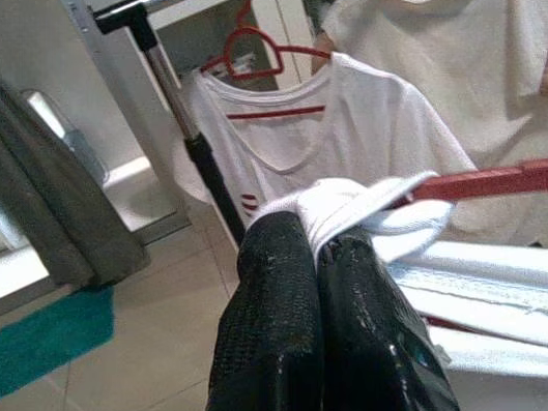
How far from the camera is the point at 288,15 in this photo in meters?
0.99

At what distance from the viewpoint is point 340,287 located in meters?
0.07

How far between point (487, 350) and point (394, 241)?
3.9cm

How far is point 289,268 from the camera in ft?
0.23

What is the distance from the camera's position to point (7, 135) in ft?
3.76

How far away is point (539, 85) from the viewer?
1.798ft

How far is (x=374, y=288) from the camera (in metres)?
0.07

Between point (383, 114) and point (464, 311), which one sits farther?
point (383, 114)

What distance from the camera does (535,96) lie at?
569 mm

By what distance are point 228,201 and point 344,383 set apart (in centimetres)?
51.5

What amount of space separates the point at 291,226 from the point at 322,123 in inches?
17.75

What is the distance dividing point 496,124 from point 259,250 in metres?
0.66

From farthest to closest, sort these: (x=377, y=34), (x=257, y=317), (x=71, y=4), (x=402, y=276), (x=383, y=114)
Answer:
(x=71, y=4)
(x=377, y=34)
(x=383, y=114)
(x=402, y=276)
(x=257, y=317)

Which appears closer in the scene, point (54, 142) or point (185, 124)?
point (185, 124)

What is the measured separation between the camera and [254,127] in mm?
563

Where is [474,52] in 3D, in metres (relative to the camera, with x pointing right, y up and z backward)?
(0.275, 0.210, -0.574)

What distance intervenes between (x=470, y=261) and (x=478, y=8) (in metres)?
0.56

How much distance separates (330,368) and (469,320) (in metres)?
0.06

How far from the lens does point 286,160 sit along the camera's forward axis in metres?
0.58

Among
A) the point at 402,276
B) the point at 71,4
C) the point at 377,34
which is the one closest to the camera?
the point at 402,276

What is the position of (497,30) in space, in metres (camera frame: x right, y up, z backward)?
(0.291, 0.228, -0.545)

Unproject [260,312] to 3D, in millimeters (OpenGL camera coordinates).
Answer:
(-2, -16, -62)

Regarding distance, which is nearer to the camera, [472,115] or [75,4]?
[472,115]
